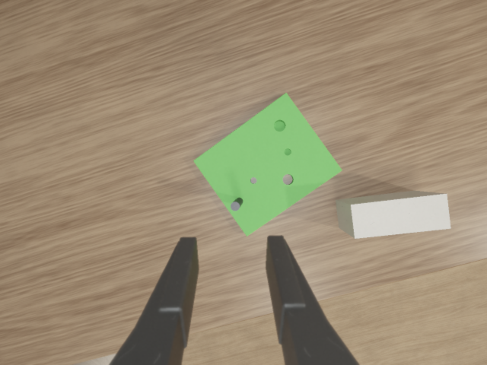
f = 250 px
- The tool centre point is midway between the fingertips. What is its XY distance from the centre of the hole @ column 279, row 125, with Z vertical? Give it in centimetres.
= 9
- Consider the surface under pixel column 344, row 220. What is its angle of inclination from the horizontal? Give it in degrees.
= 90
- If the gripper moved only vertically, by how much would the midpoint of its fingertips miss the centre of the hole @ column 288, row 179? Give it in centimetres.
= 5
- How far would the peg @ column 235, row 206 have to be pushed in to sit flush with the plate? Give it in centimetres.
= 4
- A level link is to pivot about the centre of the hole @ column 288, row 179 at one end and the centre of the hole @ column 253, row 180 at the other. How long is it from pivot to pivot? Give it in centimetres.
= 4
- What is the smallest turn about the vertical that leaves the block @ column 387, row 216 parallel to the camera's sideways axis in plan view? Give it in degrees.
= 7
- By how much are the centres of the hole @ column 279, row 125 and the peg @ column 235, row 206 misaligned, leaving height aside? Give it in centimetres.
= 9
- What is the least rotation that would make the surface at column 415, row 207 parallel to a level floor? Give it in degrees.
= 0
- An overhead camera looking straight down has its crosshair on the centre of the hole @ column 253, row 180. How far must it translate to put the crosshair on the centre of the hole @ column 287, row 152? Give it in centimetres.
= 5
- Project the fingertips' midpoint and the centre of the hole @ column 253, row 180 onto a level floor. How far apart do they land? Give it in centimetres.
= 3
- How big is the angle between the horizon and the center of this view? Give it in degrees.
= 86
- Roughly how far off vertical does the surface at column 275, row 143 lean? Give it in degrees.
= 90
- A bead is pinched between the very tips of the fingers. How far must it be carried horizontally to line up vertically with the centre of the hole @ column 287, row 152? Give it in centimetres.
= 7
